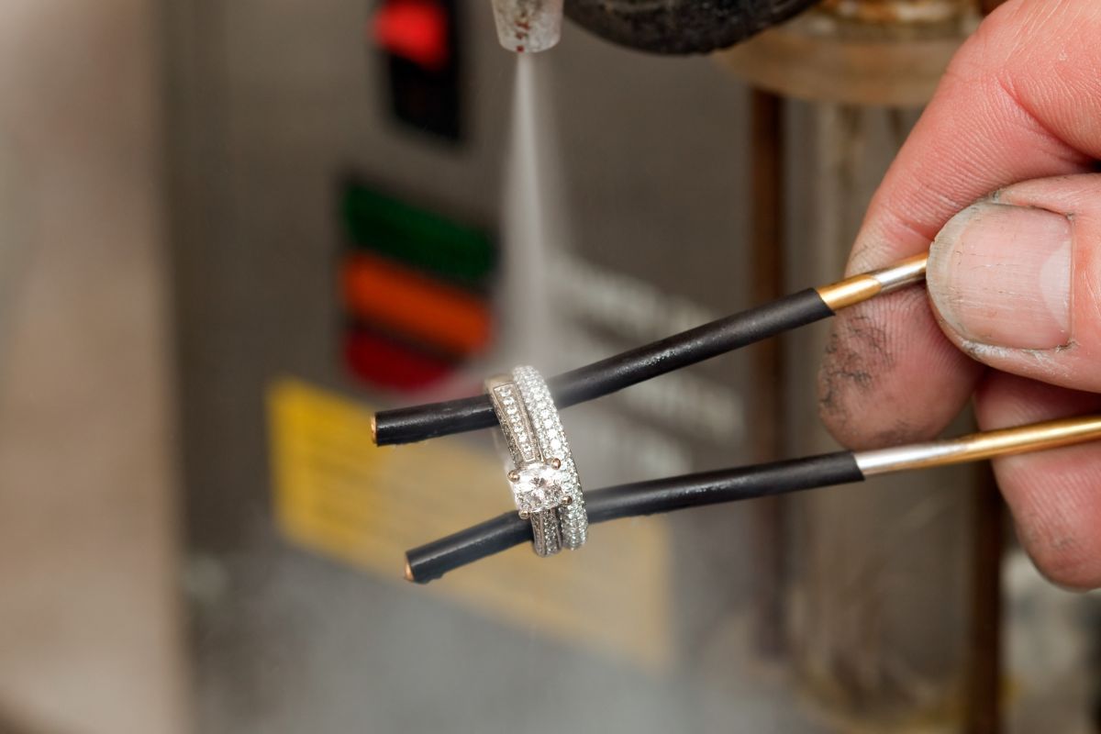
Can u tell how long the orange stripe at pixel (415, 304) is
Use centimetres. A rough figure will do. Leave out the unit.
3

Determine whether the yellow label or the green indicator is larger by longest dimension.
yellow label

Need the diamond ring at pixel (539, 461)'s length. Use centimetres. A rough figure will do. Leave out the unit.
2

i need the depth for the orange stripe at pixel (415, 304)
Use centimetres. A rough figure will do. Leave out the unit.
37

